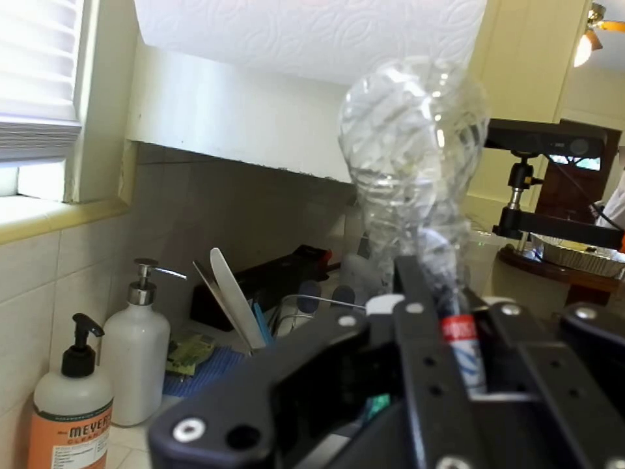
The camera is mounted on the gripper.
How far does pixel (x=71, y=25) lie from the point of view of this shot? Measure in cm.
By my estimate, pixel (x=71, y=25) is 49 centimetres from the camera.
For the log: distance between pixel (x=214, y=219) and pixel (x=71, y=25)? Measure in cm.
Measured point to point, pixel (x=214, y=219) and pixel (x=71, y=25) are 55 centimetres apart.
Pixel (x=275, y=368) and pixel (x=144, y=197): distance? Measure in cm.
The actual distance between pixel (x=275, y=368) and pixel (x=144, y=197) is close to 63 centimetres.
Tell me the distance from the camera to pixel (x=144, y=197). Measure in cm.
The distance from the camera to pixel (x=144, y=197) comes out to 68 centimetres.
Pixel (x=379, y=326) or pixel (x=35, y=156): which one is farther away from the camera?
In terms of distance to the camera, between pixel (x=379, y=326) and pixel (x=35, y=156) the larger belongs to pixel (x=35, y=156).
